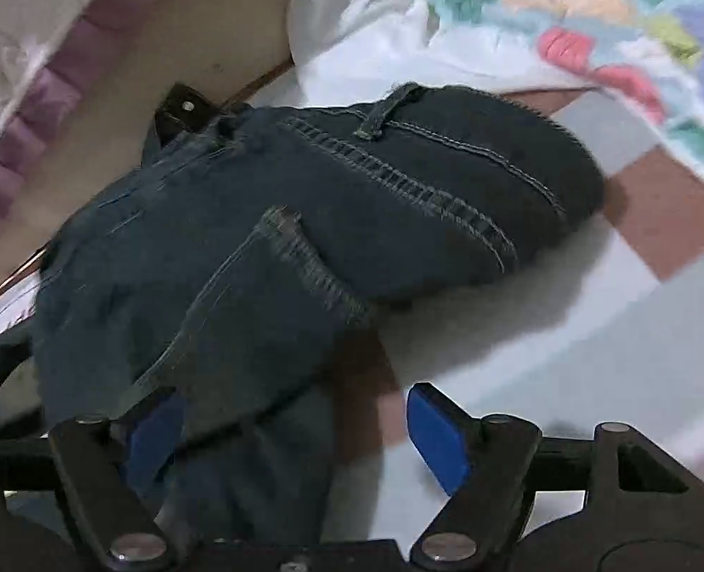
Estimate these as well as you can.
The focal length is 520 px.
How far is the point at (665, 412) from me, looking through this camera? Answer in inches. No need to be exact. Number only.
Answer:
8
What's the distance between the point at (652, 325) and the point at (587, 242)? Answer in inches. No need to be exact. Number only.
Answer:
2
Checking: how far is the point at (626, 137) from my camera right now? Answer in inches. No need to be exact. Number only.
Answer:
10
From where this photo was taken, how far away is the point at (587, 242)? Answer in inches. No need to be exact. Number only.
Answer:
10
